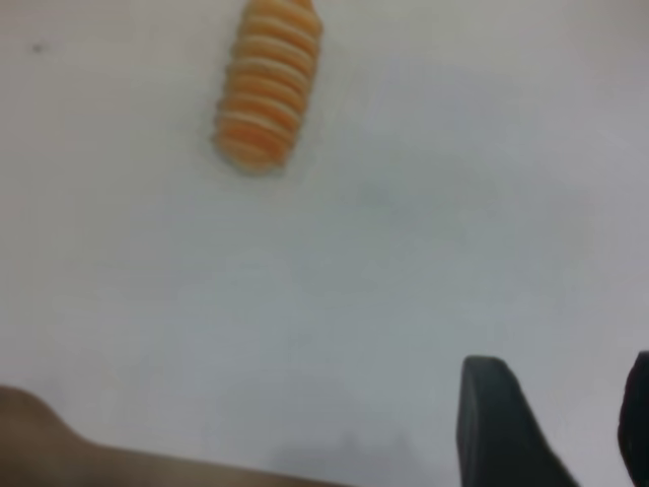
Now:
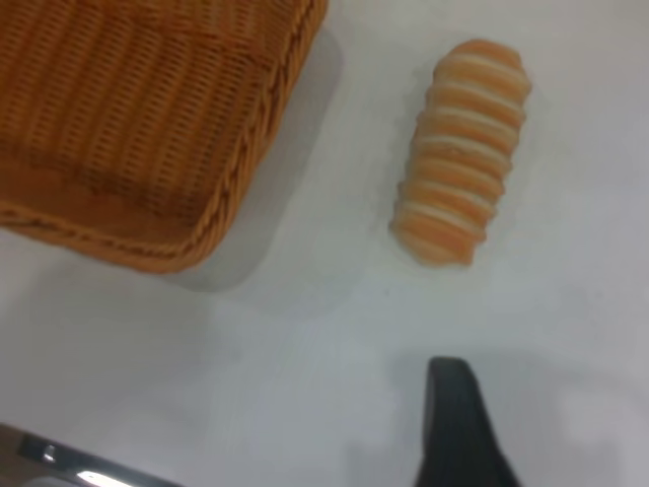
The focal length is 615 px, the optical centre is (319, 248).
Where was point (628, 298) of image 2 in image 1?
[414, 194]
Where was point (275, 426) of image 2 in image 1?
[114, 326]
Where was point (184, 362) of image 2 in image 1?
[16, 276]
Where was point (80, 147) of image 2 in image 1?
out of view
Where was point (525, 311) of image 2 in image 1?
[334, 209]
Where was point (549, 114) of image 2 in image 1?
[341, 53]
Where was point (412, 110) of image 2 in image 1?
[227, 49]
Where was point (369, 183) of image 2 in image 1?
[192, 109]
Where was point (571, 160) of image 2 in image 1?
[361, 89]
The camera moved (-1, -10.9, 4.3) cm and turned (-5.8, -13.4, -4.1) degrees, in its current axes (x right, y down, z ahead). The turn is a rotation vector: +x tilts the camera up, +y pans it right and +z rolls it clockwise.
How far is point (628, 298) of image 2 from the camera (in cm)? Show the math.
In image 1: (414, 194)
Lens distortion: small
With the camera's turn undone = (414, 194) rotated by (5.8, 13.4, 4.1) degrees = (579, 137)
Disparity in y = 137 - 298 = -161 px
Pixels from centre = 137 - 248 = -111 px
Depth = (focal length × move down - pixels from centre × move ahead) / disparity = (615 × (-10.9) - (-111) × 4.3) / (-161) = (-6703.5 - (-477.3)) / (-161) = -6226.2 / (-161) = 38.7 cm
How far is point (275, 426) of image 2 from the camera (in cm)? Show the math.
In image 1: (114, 326)
Lens distortion: small
With the camera's turn undone = (114, 326) rotated by (5.8, 13.4, 4.1) degrees = (263, 252)
Disparity in y = 252 - 426 = -174 px
Pixels from centre = 252 - 248 = 4 px
Depth = (focal length × move down - pixels from centre × move ahead) / disparity = (615 × (-10.9) - 4 × 4.3) / (-174) = (-6703.5 - 17.2) / (-174) = -6720.7 / (-174) = 38.6 cm
